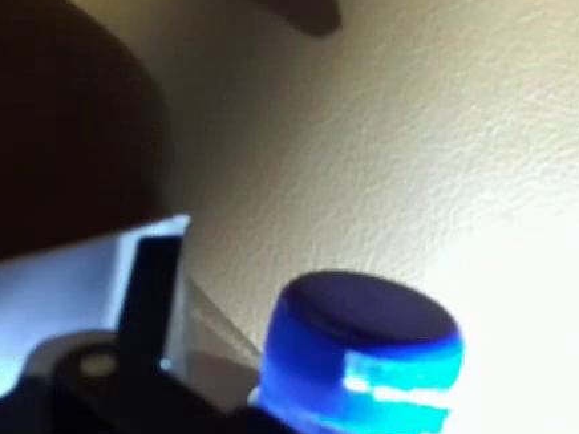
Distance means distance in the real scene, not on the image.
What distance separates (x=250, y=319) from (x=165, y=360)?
6.7cm

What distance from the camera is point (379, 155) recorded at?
0.644 ft

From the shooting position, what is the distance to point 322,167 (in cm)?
19.3

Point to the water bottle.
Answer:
(365, 378)

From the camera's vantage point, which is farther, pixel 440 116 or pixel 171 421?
pixel 440 116

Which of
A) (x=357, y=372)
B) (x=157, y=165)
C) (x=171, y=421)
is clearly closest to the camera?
(x=171, y=421)

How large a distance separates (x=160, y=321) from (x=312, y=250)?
0.229ft

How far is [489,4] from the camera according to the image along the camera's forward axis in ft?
0.64

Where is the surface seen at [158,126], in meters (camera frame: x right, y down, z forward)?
(-0.025, -0.017, 0.183)

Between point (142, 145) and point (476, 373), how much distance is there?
0.09 m

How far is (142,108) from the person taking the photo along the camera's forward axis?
182mm

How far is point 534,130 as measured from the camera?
0.20m

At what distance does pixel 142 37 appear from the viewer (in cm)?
18.0

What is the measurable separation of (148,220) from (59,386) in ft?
0.25

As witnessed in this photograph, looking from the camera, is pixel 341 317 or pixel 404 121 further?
pixel 404 121

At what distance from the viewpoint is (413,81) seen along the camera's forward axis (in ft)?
0.64

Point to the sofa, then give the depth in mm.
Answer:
(547, 41), 201 mm

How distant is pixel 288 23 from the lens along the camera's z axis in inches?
7.34

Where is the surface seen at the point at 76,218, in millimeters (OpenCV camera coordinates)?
(-40, 0, 181)
